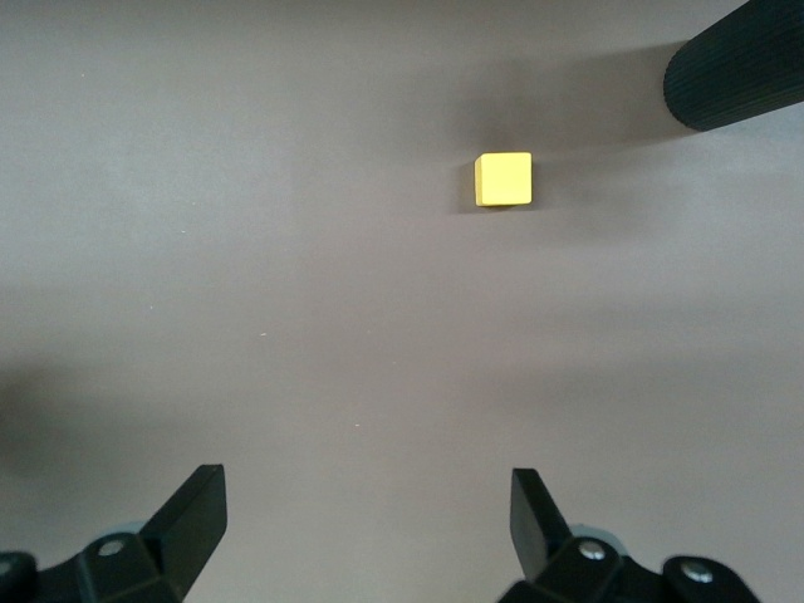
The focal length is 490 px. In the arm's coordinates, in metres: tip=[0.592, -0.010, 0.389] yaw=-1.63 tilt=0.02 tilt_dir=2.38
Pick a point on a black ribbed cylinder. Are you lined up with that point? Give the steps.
Black ribbed cylinder: pixel (738, 72)
Spot straight below the gripper: (396, 310)
Gap right in the image: about 0.290 m
Gap up in the image: about 0.214 m
Image right, in the arm's axes = (cos(yaw), sin(yaw)) = (cos(-1.63), sin(-1.63)) = (-0.059, -0.998)
Image up, in the arm's axes = (-sin(yaw), cos(yaw)) = (0.998, -0.059)
Move = gap right * image right + gap up * image up = 0.290 * (-0.059, -0.998) + 0.214 * (0.998, -0.059) = (0.196, -0.302) m
Goal = tip + move = (0.592, -0.010) + (0.196, -0.302) = (0.788, -0.312) m
Distance to move = sqrt(0.196^2 + (-0.302)^2) = 0.360 m
Lined up (within 0.02 m)? 0.360 >= 0.02, so no
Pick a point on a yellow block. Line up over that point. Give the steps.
Yellow block: pixel (500, 172)
Spot straight below the gripper: (396, 310)
Gap right in the image: about 0.106 m
Gap up in the image: about 0.144 m
Image right, in the arm's axes = (cos(yaw), sin(yaw)) = (cos(-1.63), sin(-1.63)) = (-0.059, -0.998)
Image up, in the arm's axes = (-sin(yaw), cos(yaw)) = (0.998, -0.059)
Move = gap right * image right + gap up * image up = 0.106 * (-0.059, -0.998) + 0.144 * (0.998, -0.059) = (0.137, -0.114) m
Goal = tip + move = (0.592, -0.010) + (0.137, -0.114) = (0.729, -0.124) m
Distance to move = sqrt(0.137^2 + (-0.114)^2) = 0.178 m
Lined up before moving (within 0.02 m)? 0.178 >= 0.02, so no
